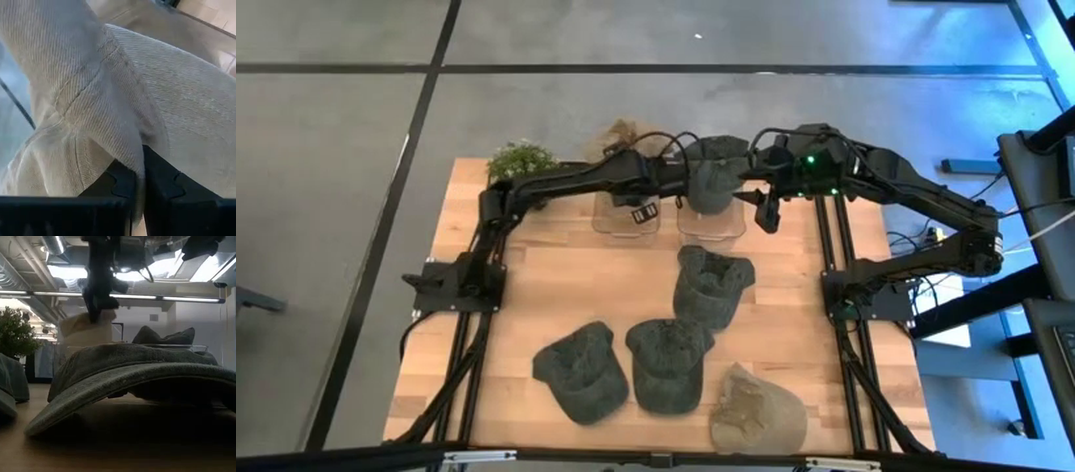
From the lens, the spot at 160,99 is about 4.7in away.
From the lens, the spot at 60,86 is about 3.5in away.
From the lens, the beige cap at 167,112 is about 4.8in away.
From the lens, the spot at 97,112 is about 3.4in away.
